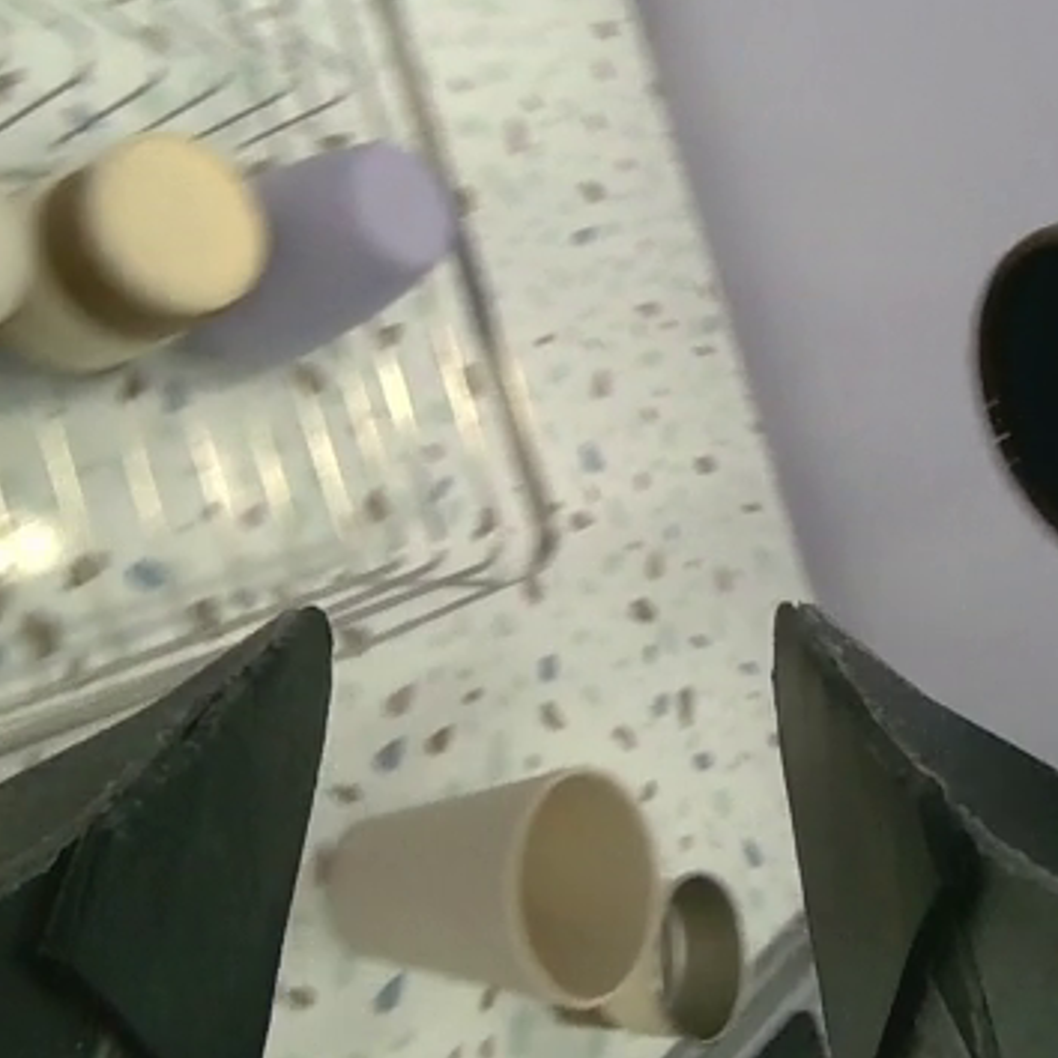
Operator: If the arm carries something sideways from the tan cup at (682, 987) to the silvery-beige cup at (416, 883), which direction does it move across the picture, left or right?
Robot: left
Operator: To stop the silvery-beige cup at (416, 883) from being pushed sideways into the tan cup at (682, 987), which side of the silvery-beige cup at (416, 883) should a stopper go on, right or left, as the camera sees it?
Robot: right
